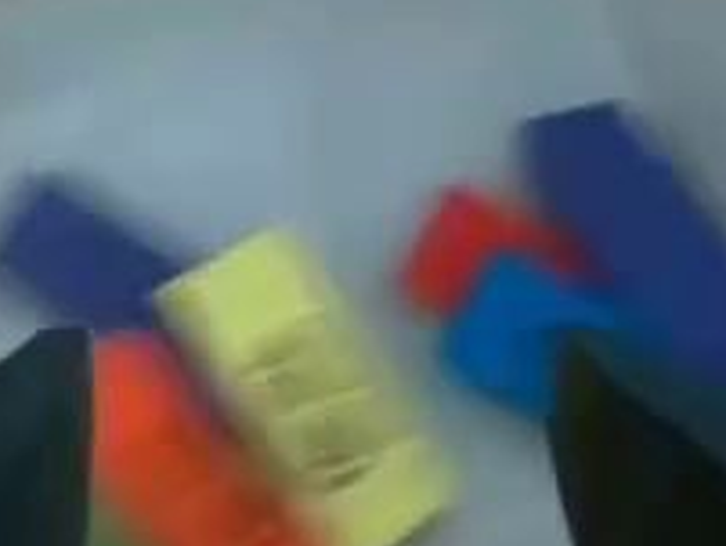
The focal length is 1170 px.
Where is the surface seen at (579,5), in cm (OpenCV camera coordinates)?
(3.6, -4.5, 19.9)

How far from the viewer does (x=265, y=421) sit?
6.42 inches

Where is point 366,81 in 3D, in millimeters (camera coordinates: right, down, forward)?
(0, -32, 192)

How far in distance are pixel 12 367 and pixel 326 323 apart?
81mm

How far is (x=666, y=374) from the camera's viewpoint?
97 millimetres

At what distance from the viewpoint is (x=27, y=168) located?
18.2cm

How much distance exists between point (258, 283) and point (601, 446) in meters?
0.082

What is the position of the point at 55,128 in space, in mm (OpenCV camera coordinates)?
(-50, -23, 184)

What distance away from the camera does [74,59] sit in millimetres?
186

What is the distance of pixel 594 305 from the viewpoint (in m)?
0.175

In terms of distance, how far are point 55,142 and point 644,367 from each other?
0.114 m

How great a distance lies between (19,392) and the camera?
0.087m

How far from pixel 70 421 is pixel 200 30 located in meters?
0.114

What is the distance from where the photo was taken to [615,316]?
0.174 metres

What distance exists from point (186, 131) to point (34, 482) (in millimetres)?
113

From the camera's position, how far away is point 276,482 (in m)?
0.164

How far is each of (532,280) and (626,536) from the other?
3.28 inches

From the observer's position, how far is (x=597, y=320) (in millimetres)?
174
